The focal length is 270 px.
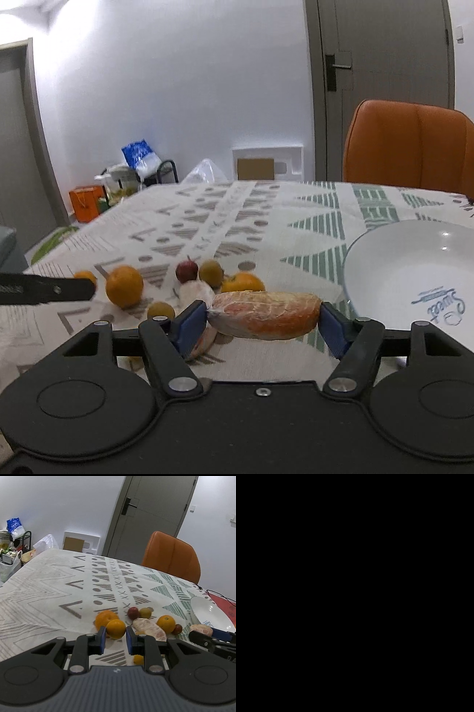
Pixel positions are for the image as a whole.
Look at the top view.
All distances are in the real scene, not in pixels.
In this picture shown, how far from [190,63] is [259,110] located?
588 millimetres

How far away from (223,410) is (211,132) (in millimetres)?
1850

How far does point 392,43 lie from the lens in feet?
3.504

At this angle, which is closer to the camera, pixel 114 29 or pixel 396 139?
pixel 396 139

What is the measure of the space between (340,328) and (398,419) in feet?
0.193

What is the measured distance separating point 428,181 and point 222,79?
1.402 m

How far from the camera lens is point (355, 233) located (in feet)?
1.025

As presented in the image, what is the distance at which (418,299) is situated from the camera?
0.202m

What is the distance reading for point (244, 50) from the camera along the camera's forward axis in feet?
4.564

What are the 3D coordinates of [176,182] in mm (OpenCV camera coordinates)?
(-458, -413, 1992)

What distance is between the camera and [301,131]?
5.081 ft

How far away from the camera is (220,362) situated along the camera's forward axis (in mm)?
193

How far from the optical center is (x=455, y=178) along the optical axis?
1.848ft

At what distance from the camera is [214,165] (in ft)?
5.672

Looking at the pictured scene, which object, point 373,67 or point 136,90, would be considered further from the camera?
point 136,90

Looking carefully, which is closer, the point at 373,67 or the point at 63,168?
the point at 373,67

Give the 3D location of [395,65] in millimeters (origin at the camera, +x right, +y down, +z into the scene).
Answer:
(875, -1001, 1130)
